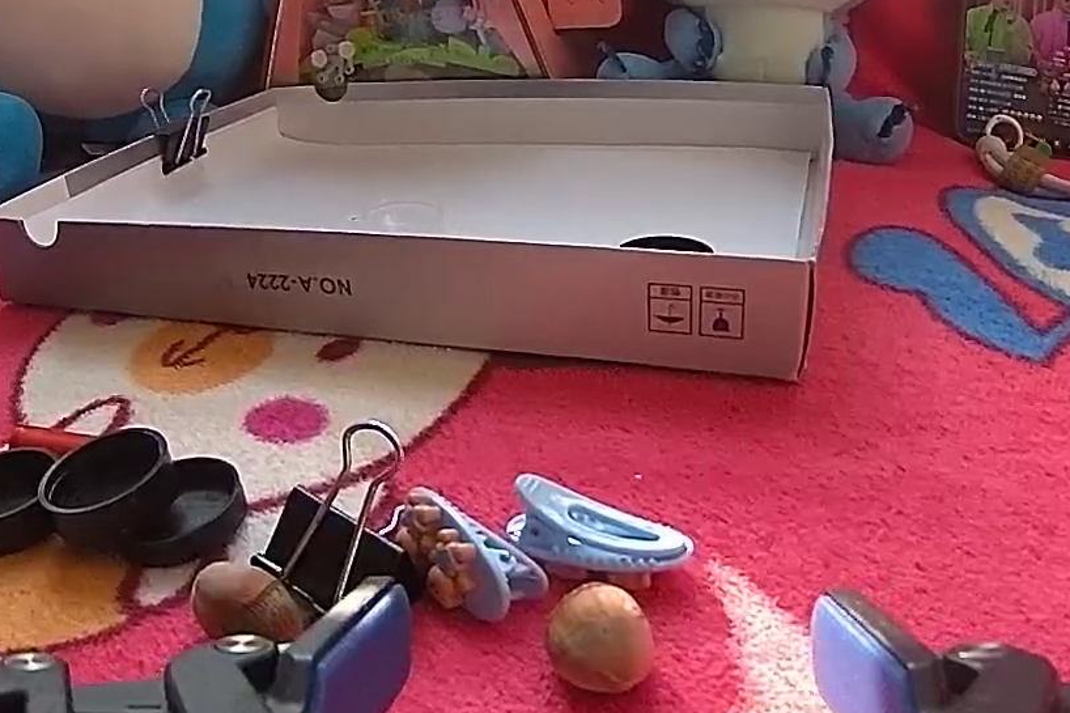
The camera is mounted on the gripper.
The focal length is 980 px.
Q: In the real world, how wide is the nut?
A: 19 millimetres
